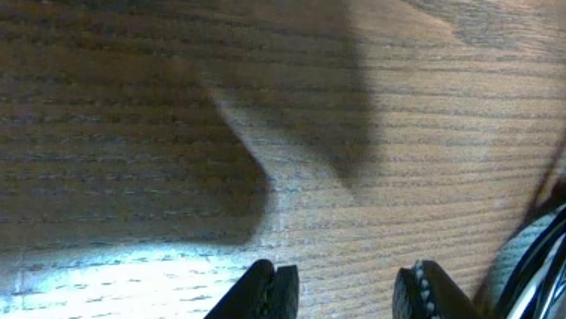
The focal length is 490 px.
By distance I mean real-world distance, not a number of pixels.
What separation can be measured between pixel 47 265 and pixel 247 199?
0.120 feet

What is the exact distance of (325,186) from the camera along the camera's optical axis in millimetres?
109

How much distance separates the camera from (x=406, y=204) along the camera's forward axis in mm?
121

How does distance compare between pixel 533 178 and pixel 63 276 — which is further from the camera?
pixel 533 178

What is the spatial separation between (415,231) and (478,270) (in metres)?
0.035

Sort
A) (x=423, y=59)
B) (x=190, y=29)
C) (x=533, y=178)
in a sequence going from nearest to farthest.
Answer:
(x=190, y=29) < (x=423, y=59) < (x=533, y=178)

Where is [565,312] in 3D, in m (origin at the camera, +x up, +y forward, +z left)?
(-0.056, 0.171, -0.103)

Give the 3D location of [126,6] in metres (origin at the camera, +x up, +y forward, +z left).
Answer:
(0.024, 0.078, 0.024)

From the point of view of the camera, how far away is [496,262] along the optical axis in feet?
0.485

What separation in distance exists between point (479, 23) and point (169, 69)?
7.0 centimetres

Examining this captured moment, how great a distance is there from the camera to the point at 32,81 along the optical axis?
0.255ft

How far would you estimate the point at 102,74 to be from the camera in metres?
0.081

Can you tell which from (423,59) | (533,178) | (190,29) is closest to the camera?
(190,29)

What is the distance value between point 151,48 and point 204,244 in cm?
4.2

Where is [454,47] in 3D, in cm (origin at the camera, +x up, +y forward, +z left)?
(2.6, 10.6, -3.9)

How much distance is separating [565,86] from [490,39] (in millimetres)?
36

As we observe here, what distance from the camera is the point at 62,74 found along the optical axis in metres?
0.079

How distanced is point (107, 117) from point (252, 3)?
3.1 cm

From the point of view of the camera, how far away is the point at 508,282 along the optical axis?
14.8 centimetres

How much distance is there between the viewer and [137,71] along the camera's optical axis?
0.083 meters

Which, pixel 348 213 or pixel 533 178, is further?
pixel 533 178

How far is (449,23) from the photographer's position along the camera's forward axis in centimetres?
10.2

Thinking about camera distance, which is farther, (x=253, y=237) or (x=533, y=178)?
(x=533, y=178)
